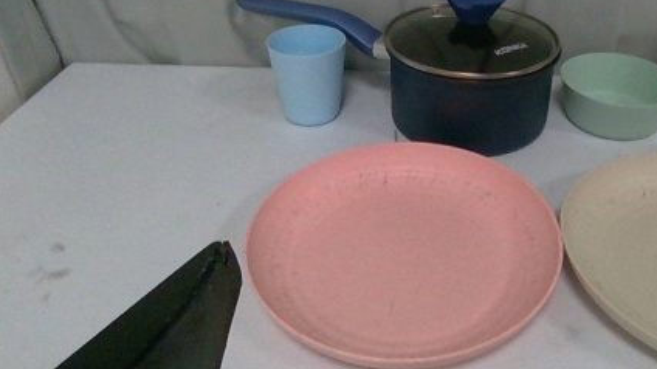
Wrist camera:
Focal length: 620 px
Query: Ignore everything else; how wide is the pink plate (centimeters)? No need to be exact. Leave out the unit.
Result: 22
